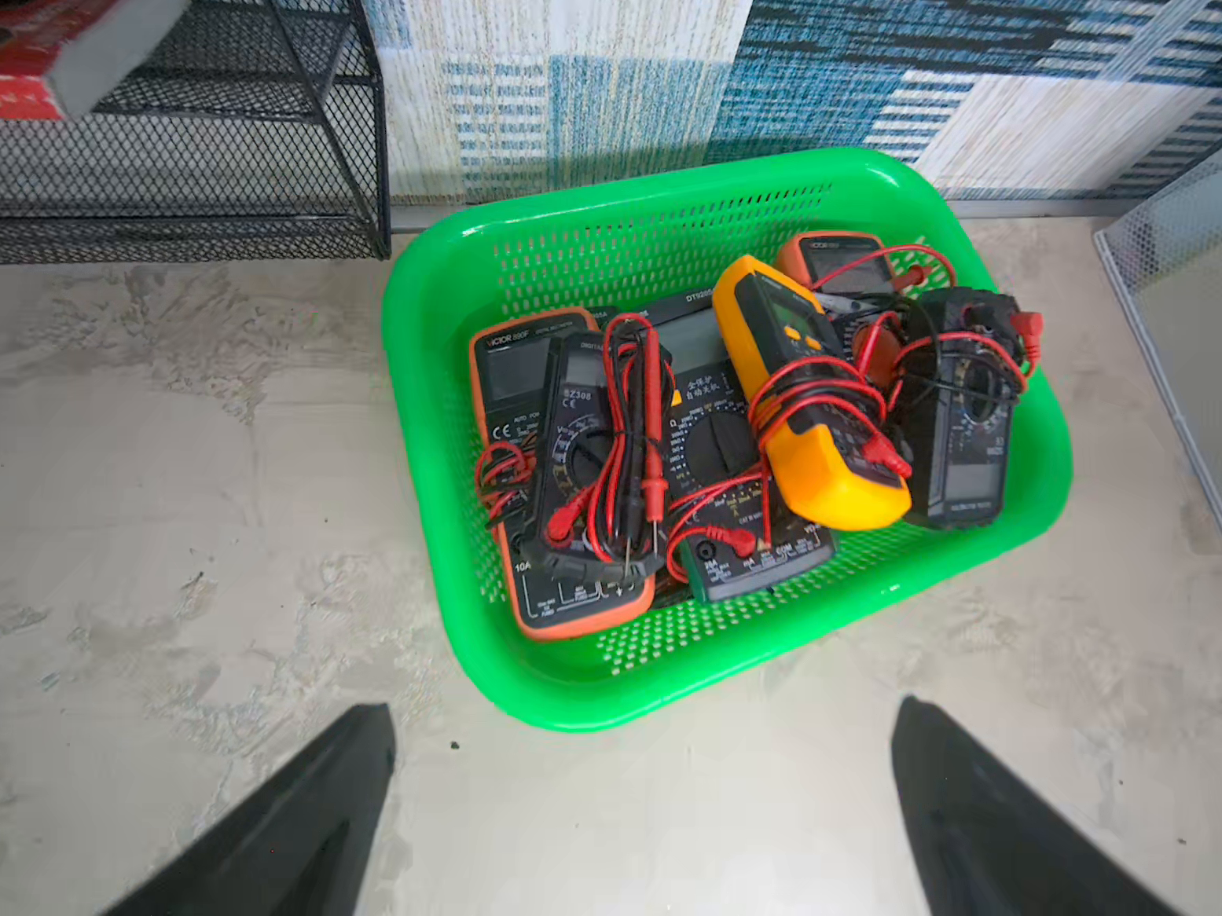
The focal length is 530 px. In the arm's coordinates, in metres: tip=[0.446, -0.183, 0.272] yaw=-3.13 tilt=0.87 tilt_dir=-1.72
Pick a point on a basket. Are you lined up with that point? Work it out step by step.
Basket: at (625, 243)
Where the gripper would land, going straight down: (584, 690)
Error right in the image ≈ 0.015 m
Error up in the image ≈ 0.241 m
Image right, in the arm's axes = (cos(yaw), sin(yaw)) = (cos(-3.13), sin(-3.13)) = (-1.000, -0.012)
Image up, in the arm's axes = (-sin(yaw), cos(yaw)) = (0.012, -1.000)
Move = error right × image right + error up × image up = 0.015 × (-1.000, -0.012) + 0.241 × (0.012, -1.000) = (-0.012, -0.241) m
New position = tip + move = (0.446, -0.183) + (-0.012, -0.241) = (0.434, -0.424) m
Length of the move = √((-0.012)² + (-0.241)²) = 0.241 m
Lined up (within 0.02 m)? 0.241 ≥ 0.02, so no
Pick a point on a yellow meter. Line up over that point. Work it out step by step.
Yellow meter: at (840, 472)
Where the gripper would land, going straight down: (584, 690)
Error right in the image ≈ 0.094 m
Error up in the image ≈ 0.077 m
Image right, in the arm's axes = (cos(yaw), sin(yaw)) = (cos(-3.13), sin(-3.13)) = (-1.000, -0.012)
Image up, in the arm's axes = (-sin(yaw), cos(yaw)) = (0.012, -1.000)
Move = error right × image right + error up × image up = 0.094 × (-1.000, -0.012) + 0.077 × (0.012, -1.000) = (-0.093, -0.078) m
New position = tip + move = (0.446, -0.183) + (-0.093, -0.078) = (0.353, -0.261) m
Length of the move = √((-0.093)² + (-0.078)²) = 0.121 m
Lined up to begin with (within 0.02 m)? 0.121 ≥ 0.02, so no
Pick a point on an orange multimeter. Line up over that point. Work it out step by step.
Orange multimeter: at (563, 610)
Where the gripper would land, going straight down: (584, 690)
Error right in the image ≈ -0.011 m
Error up in the image ≈ 0.033 m
Image right, in the arm's axes = (cos(yaw), sin(yaw)) = (cos(-3.13), sin(-3.13)) = (-1.000, -0.012)
Image up, in the arm's axes = (-sin(yaw), cos(yaw)) = (0.012, -1.000)
Move = error right × image right + error up × image up = -0.011 × (-1.000, -0.012) + 0.033 × (0.012, -1.000) = (0.011, -0.033) m
New position = tip + move = (0.446, -0.183) + (0.011, -0.033) = (0.457, -0.216) m
Length of the move = √(0.011² + (-0.033)²) = 0.035 m
Lined up to begin with (within 0.02 m)? 0.035 ≥ 0.02, so no
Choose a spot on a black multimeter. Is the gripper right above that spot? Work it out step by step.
Black multimeter: at (709, 452)
Where the gripper would land, going straight down: (584, 690)
Error right in the image ≈ 0.060 m
Error up in the image ≈ 0.107 m
Image right, in the arm's axes = (cos(yaw), sin(yaw)) = (cos(-3.13), sin(-3.13)) = (-1.000, -0.012)
Image up, in the arm's axes = (-sin(yaw), cos(yaw)) = (0.012, -1.000)
Move = error right × image right + error up × image up = 0.060 × (-1.000, -0.012) + 0.107 × (0.012, -1.000) = (-0.059, -0.108) m
New position = tip + move = (0.446, -0.183) + (-0.059, -0.108) = (0.387, -0.291) m
Length of the move = √((-0.059)² + (-0.108)²) = 0.123 m
Lined up (within 0.02 m)? 0.123 ≥ 0.02, so no
